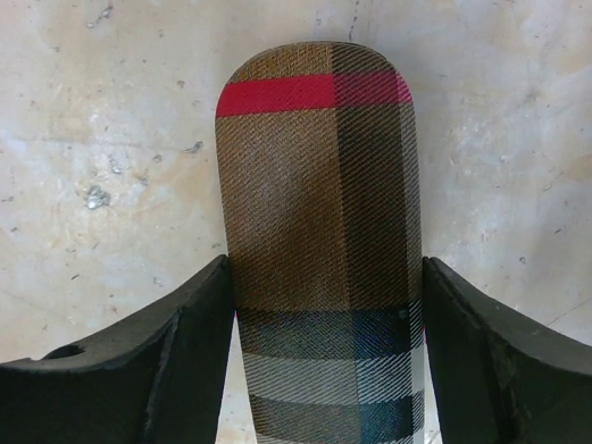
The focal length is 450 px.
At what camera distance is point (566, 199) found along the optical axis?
15.8cm

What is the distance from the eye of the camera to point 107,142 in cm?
16.6

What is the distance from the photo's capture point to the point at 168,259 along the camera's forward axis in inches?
6.95

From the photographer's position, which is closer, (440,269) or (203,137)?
(440,269)

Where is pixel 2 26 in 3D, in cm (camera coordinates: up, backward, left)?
(6.8, -15.7, 10.1)

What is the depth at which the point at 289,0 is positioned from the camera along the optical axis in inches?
5.81

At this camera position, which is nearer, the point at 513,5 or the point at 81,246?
the point at 513,5

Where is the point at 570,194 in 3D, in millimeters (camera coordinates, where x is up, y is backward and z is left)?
(10, -157, -102)

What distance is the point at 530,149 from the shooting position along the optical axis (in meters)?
0.154

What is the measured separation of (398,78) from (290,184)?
4.4cm

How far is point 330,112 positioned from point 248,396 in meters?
0.081

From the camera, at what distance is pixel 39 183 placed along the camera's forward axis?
172 mm

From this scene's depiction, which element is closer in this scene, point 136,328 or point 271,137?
point 136,328

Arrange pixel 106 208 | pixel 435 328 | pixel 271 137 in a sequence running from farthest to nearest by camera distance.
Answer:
1. pixel 106 208
2. pixel 271 137
3. pixel 435 328

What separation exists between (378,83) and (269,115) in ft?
0.107

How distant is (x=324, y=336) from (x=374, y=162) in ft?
0.176

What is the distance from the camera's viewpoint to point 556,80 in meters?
0.147

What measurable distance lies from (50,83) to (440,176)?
14.4cm

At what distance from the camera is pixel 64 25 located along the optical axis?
0.510 ft

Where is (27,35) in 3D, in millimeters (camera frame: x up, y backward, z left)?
(65, -157, 93)

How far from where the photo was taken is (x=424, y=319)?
0.294 feet

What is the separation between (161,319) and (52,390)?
0.201 feet

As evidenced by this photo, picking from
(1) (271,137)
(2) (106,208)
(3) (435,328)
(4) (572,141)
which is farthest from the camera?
(2) (106,208)
